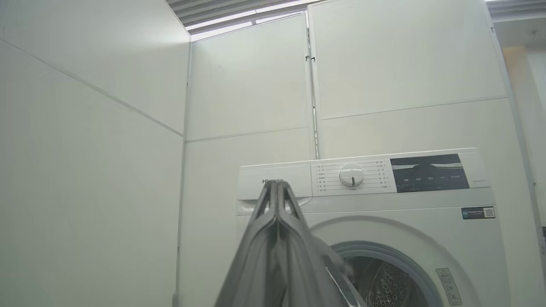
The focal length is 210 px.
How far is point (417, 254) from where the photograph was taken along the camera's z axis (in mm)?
423

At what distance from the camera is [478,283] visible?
1.264ft

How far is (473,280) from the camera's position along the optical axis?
387mm

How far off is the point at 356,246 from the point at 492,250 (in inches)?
10.05

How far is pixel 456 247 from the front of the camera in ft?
1.31

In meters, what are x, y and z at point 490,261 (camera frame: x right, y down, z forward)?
(0.423, 0.192, 0.385)

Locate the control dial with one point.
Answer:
(351, 174)

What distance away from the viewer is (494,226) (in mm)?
389

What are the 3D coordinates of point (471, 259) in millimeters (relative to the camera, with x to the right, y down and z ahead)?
(388, 189, 392)

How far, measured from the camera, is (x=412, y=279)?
41.8cm

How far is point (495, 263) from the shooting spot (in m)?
0.38

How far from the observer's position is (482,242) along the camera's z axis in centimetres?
39.1
